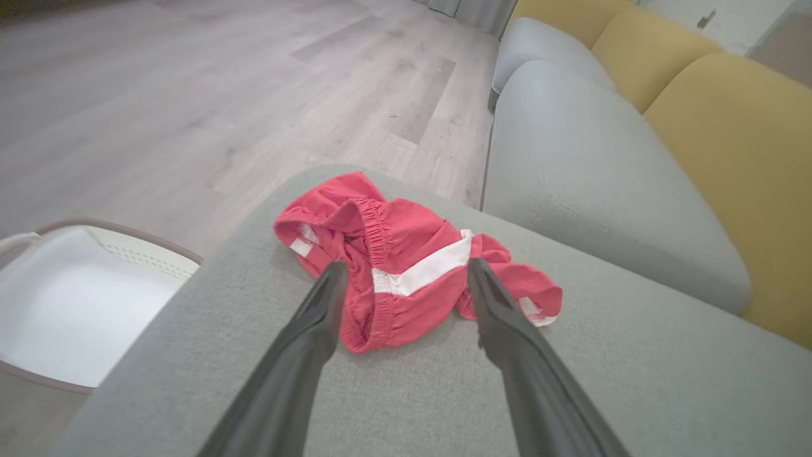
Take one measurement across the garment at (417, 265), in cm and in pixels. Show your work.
Real span ≈ 13.0 cm
Edges: (375, 350), (441, 218)
Apparent span = √((441 - 375)² + (350 - 218)²) = 148 px
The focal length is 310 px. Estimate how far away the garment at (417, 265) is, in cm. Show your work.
Depth = focal length × real span / apparent span = 310 × 13.0 / 148 = 27.2 cm
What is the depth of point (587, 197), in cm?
62.9
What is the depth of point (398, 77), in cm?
164.7
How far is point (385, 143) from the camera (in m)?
1.19
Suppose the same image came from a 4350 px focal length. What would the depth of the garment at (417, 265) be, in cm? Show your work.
Depth = focal length × real span / apparent span = 4350 × 13.0 / 148 = 382.1 cm
